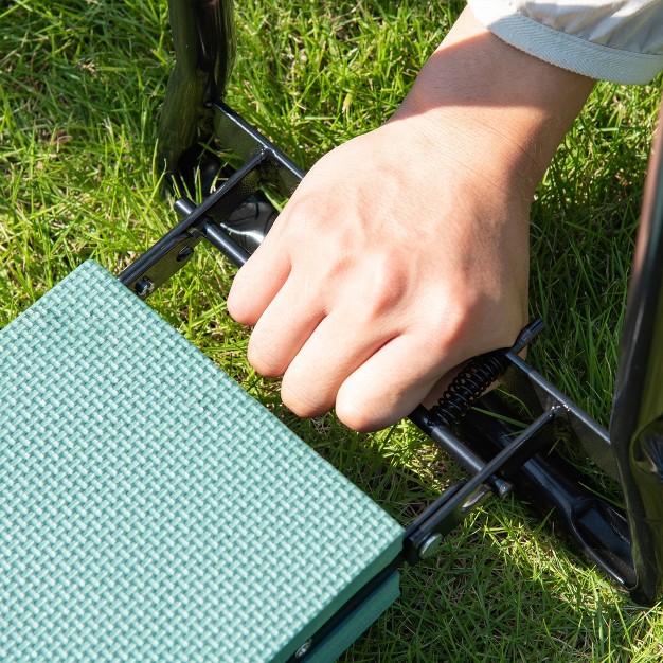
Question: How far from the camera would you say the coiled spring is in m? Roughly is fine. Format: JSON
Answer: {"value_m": 0.68}

